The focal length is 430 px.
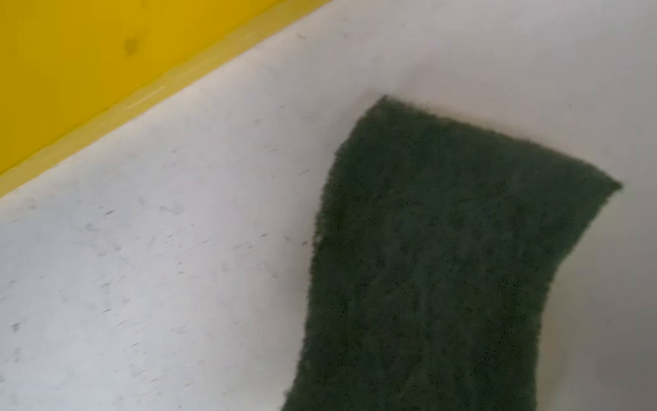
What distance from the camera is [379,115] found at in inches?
5.05

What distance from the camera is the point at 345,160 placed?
0.131 meters

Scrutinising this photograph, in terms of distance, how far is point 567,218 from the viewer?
0.106m

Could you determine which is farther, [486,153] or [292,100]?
[292,100]

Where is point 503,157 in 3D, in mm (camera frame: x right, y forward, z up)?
(46, 114, 11)

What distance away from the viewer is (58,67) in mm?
184

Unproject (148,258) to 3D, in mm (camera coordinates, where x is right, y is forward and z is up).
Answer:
(-70, 172, -20)

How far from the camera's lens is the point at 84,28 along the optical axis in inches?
7.14

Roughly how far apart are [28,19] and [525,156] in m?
0.203

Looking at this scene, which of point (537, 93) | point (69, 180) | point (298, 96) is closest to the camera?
point (537, 93)

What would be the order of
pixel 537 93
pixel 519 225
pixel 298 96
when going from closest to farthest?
pixel 519 225 → pixel 537 93 → pixel 298 96

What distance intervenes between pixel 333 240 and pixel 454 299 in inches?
1.51

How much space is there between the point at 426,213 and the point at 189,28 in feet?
0.355

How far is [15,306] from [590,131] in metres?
0.232

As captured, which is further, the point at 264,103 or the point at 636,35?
the point at 264,103

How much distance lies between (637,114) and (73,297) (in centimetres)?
21.2

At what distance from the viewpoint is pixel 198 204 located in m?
0.168

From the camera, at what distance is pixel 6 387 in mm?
190

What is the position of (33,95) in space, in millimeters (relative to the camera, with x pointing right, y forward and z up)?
(-121, 187, 41)

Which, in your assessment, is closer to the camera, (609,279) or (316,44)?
(609,279)

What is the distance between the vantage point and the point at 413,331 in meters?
0.118

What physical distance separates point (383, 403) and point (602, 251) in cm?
7.4

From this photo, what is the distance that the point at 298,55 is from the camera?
0.528 feet
